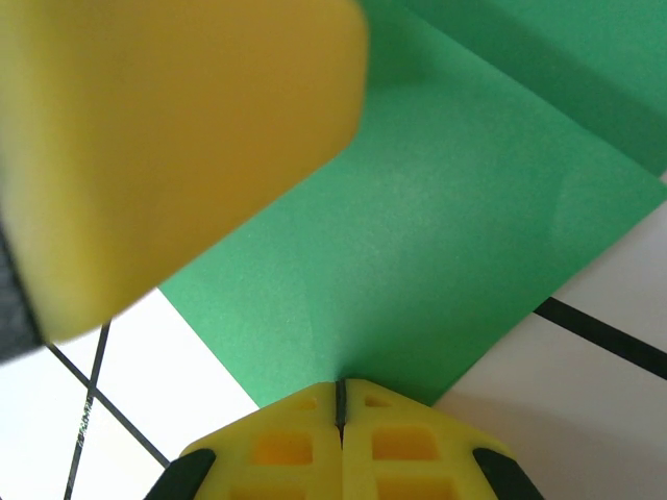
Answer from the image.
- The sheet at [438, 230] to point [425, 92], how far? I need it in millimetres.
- They're about 26 millimetres apart.
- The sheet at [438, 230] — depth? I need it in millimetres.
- Looks like 80 millimetres.
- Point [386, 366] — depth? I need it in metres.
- The camera is 0.089 metres from point [386, 366].
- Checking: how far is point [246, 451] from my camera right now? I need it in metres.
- Approximately 0.065 metres.
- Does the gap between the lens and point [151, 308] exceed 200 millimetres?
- No.
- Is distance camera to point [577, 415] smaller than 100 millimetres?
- Yes.
